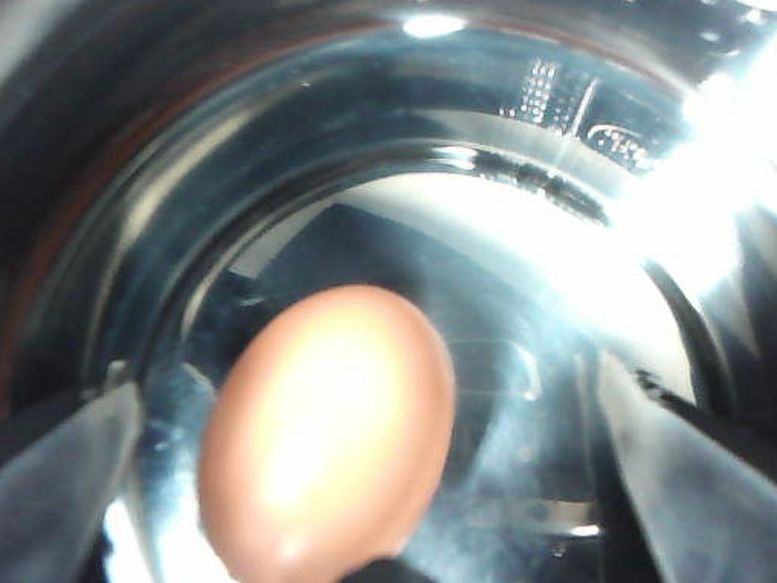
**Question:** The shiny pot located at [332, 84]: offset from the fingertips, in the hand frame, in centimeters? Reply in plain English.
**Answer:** Measured from the fingertips in the gripper frame, the shiny pot lies 0.8 cm left, 5.3 cm up and 3.0 cm forward.

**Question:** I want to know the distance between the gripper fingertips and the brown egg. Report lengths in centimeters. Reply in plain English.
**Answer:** Measured at the fingertips, my distance to the brown egg is 2.8 cm.

